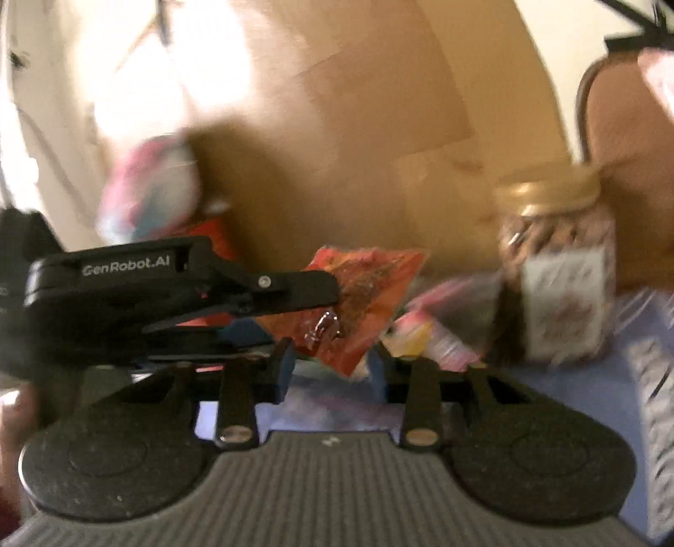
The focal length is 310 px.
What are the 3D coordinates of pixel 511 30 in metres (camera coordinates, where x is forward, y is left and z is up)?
(0.176, -0.159, 0.209)

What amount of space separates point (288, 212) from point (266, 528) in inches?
14.53

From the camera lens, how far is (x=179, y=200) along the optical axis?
0.350 m

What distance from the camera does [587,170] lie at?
0.171 metres

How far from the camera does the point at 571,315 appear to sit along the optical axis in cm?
17.9

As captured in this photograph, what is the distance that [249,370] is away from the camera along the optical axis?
0.282ft

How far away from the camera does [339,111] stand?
287 mm

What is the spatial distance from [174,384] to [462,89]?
0.293m

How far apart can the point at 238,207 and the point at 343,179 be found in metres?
0.168

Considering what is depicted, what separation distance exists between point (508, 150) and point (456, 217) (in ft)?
0.286

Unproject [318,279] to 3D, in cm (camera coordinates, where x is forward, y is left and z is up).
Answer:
(14.3, 0.4, -0.4)

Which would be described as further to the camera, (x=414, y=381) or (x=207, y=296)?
(x=207, y=296)

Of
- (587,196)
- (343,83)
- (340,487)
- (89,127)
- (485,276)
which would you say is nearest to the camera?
(340,487)

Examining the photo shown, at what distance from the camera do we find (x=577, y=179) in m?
0.161

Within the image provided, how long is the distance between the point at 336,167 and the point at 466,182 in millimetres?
136

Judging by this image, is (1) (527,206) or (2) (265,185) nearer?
(1) (527,206)

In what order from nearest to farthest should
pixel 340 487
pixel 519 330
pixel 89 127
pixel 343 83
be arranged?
pixel 340 487 → pixel 519 330 → pixel 343 83 → pixel 89 127

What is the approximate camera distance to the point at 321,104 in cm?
29.0

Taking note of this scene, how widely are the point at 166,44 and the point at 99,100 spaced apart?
0.879ft

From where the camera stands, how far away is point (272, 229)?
40.8 centimetres

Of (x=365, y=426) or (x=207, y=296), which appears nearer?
(x=207, y=296)

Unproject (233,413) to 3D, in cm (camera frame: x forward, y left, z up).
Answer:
(6.4, 2.1, -3.3)

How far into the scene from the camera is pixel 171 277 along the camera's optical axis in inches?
3.68
